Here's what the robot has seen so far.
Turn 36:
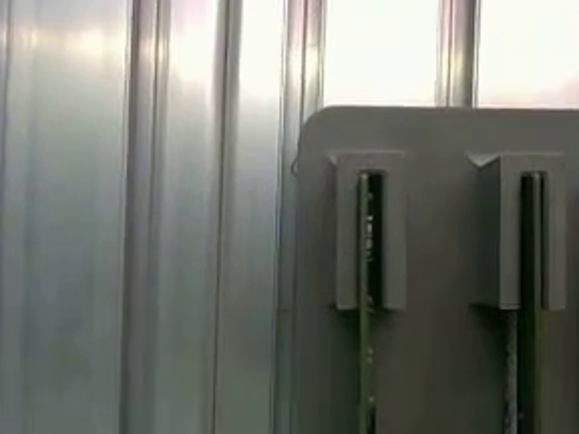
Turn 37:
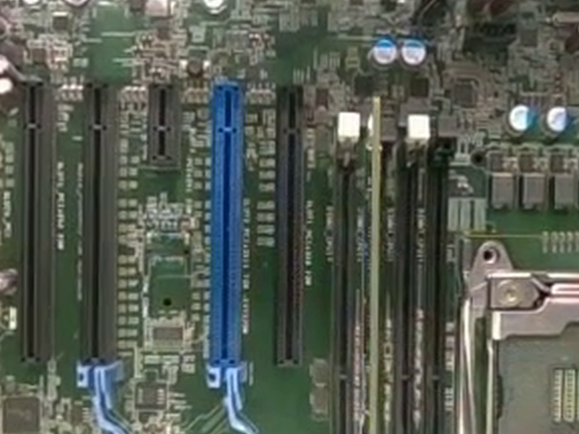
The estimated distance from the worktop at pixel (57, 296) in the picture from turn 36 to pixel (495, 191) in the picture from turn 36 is 4.4 inches.
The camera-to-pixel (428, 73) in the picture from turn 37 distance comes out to 10.5 inches.
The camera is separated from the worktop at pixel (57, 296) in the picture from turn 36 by 8.1 inches.
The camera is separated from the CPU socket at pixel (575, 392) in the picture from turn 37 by 10.1 inches.
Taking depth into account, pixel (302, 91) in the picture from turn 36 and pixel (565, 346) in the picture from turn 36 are 3.7 inches apart.
